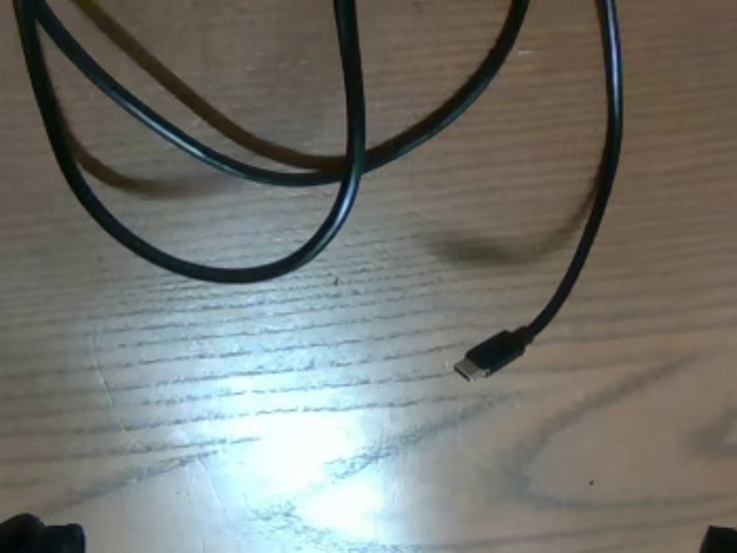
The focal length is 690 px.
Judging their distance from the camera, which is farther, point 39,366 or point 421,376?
point 421,376

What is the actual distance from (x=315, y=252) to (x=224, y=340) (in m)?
0.045

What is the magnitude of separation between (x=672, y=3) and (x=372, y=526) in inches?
8.86

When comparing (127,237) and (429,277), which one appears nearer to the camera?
(127,237)

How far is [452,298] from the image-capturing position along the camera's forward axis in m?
0.251

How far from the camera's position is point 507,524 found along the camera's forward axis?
292mm

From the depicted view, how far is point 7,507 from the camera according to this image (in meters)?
0.242

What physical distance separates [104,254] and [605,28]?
7.06 inches

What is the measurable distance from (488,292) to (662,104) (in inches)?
3.57

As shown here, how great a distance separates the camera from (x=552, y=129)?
0.238 meters

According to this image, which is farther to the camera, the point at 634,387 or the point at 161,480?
the point at 634,387

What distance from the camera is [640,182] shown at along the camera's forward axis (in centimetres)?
25.2

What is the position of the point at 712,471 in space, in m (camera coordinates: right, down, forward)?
(0.161, 0.091, 0.308)

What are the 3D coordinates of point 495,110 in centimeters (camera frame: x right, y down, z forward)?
(4.3, -5.5, 23.2)

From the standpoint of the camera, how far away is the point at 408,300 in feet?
0.812

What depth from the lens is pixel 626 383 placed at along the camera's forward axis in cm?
28.0

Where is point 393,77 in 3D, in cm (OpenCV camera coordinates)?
(0.8, -6.3, 22.2)

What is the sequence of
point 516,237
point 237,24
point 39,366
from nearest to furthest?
point 237,24
point 39,366
point 516,237

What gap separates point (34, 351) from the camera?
226 mm

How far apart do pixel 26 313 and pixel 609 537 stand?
0.261 meters

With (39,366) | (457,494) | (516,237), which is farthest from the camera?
(457,494)

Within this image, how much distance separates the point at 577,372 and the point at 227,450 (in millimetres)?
141

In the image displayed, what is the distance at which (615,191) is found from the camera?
25.1 cm
